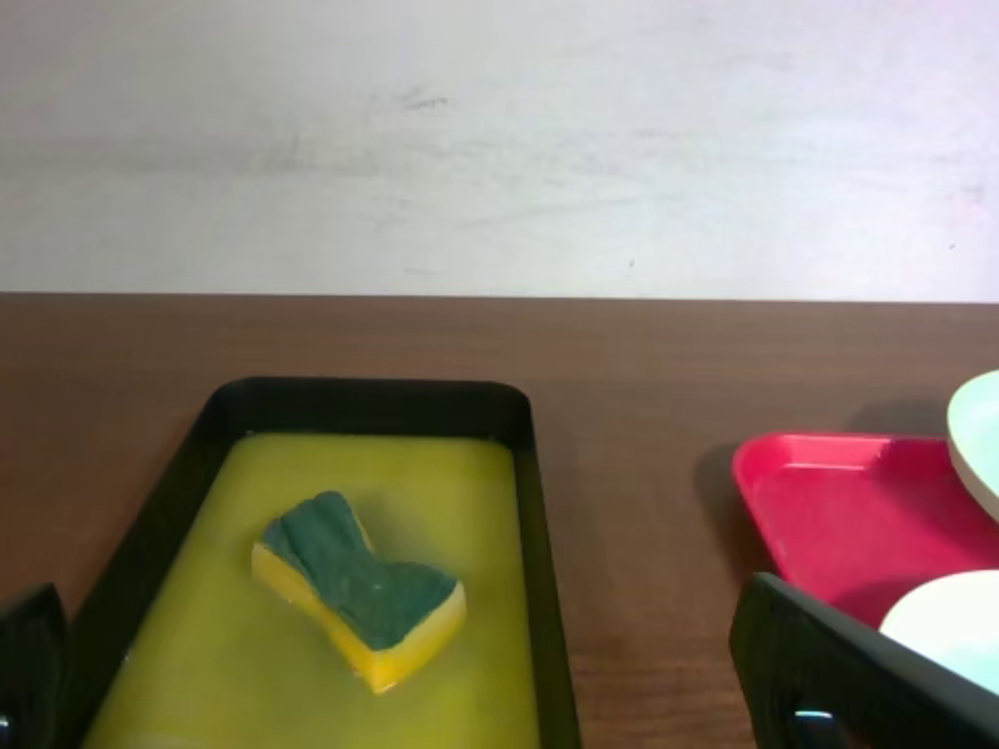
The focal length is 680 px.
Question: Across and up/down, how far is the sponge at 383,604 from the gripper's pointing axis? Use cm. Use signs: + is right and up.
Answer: [-0.9, -13.4]

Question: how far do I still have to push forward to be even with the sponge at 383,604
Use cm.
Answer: 13.7

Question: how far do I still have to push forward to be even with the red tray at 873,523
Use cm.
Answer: 21.1

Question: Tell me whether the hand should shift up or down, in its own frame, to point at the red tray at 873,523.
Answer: down

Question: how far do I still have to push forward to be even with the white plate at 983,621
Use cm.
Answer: 13.7

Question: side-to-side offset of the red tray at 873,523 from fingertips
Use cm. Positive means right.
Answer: 24.5

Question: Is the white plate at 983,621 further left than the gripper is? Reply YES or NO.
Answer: NO.

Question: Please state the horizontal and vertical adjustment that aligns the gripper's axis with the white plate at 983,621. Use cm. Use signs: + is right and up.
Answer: [24.3, -14.3]

